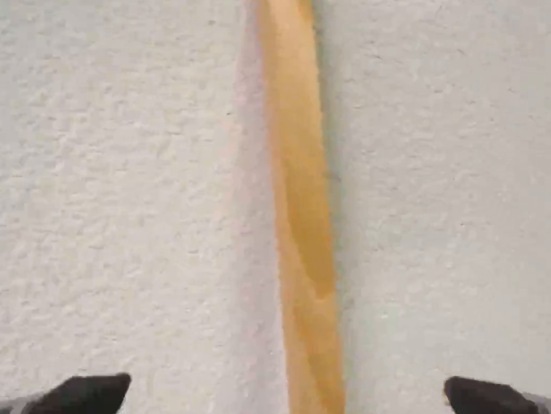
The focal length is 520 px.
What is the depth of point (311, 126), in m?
0.21
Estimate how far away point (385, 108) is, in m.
0.27
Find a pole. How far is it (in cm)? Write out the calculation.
Position in the image: (299, 182)
Endpoints: (283, 346), (342, 342)
Span in pixels = √((342 - 283)² + (346 - 342)²) = 59 px
Actual span ≈ 2.5 cm
Distance = focal length · actual span / span in pixels = 520 · 2.5 / 59 = 22.0 cm
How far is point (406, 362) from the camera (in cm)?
29.9
